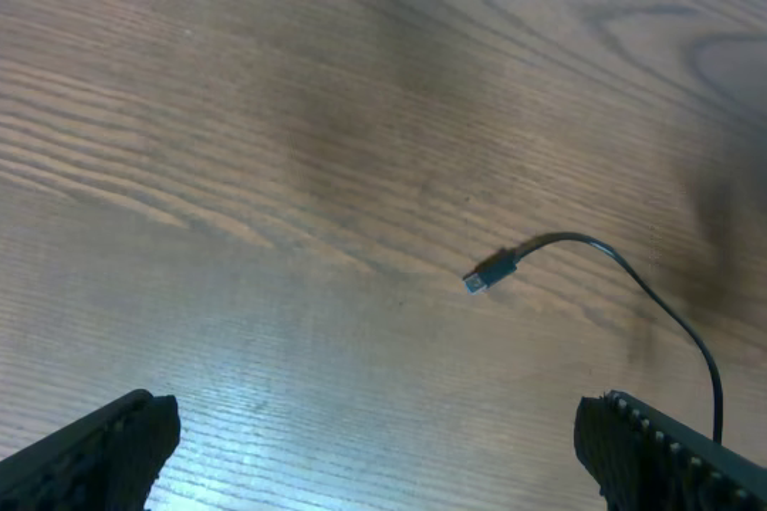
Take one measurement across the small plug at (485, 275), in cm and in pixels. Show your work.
Actual size ≈ 4.5 cm
Edge pixels: (466, 288), (515, 255)
Size in the image = √((515 - 466)² + (288 - 255)²) = 59 px
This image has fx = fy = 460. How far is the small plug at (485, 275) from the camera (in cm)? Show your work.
Depth = focal length · actual size / size in the image = 460 · 4.5 / 59 = 35.1 cm
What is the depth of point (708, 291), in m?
0.380
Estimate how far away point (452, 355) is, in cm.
34.1
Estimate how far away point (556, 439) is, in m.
0.350
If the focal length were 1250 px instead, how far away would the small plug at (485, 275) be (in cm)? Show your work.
Depth = focal length · actual size / size in the image = 1250 · 4.5 / 59 = 95.3 cm
